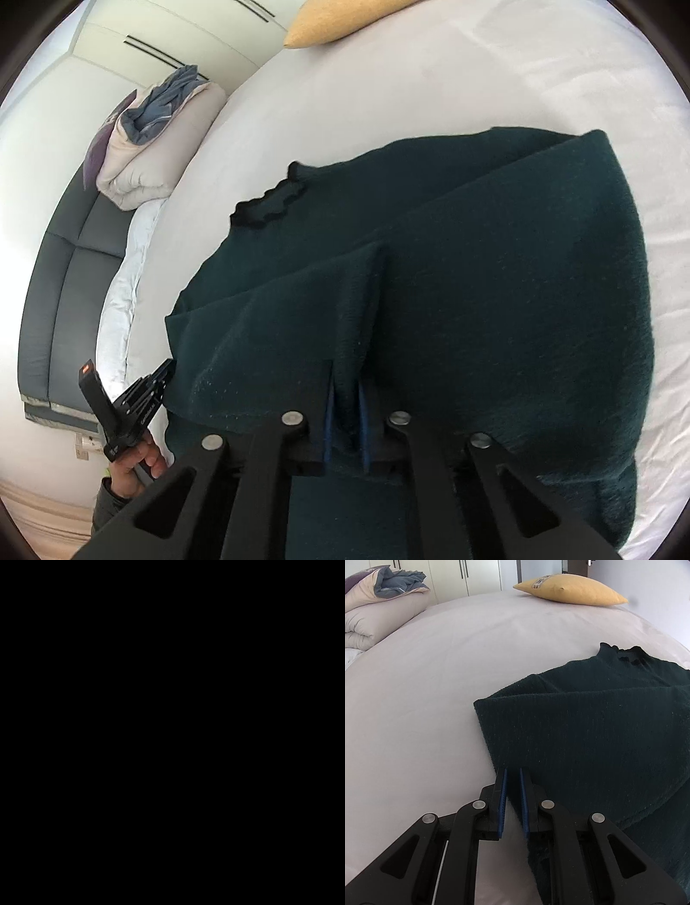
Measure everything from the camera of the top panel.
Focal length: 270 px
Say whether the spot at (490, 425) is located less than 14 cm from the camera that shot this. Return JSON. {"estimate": true}
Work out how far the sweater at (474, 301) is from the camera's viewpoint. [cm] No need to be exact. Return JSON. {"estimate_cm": 10}
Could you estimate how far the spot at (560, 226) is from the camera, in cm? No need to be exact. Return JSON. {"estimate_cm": 8}
